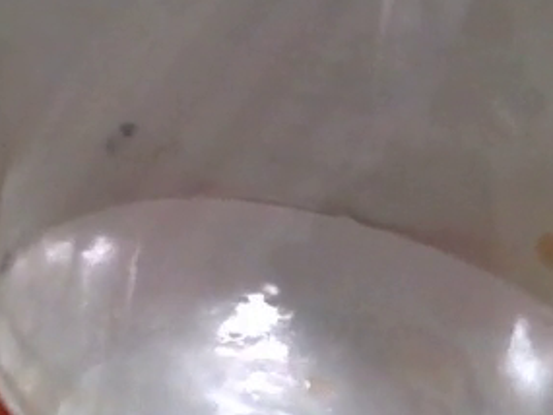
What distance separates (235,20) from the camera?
9.3 centimetres

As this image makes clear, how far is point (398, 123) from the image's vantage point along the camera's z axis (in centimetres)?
9.8

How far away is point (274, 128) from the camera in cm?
9.8

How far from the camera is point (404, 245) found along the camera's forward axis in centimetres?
9.4

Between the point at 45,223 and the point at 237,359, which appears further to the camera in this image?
the point at 45,223

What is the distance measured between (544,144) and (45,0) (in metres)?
0.066

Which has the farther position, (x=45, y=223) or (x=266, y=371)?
(x=45, y=223)

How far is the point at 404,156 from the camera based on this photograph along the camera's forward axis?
0.099m

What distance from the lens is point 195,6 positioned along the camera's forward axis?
0.304 ft

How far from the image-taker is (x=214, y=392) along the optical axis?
74 millimetres

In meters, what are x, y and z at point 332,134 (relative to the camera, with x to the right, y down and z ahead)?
(0.007, -0.009, 0.098)

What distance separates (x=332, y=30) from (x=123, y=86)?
27 mm

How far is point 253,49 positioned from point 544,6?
0.036 m

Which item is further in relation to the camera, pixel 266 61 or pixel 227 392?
pixel 266 61

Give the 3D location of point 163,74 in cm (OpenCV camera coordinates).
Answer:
(-1.4, -1.7, 9.6)

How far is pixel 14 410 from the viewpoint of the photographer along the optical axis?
2.80 inches

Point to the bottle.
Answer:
(379,264)
